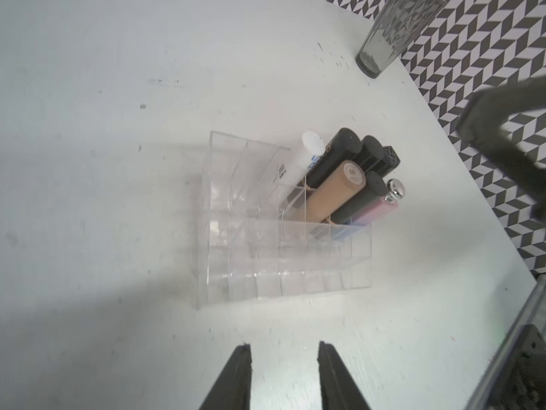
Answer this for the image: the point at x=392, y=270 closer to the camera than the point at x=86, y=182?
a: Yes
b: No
b
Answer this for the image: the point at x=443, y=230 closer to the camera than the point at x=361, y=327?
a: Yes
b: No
b
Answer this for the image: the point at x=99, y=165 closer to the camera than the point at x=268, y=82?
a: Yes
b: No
a
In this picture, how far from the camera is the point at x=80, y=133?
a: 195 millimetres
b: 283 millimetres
a
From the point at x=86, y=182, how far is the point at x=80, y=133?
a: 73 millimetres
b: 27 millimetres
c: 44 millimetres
c
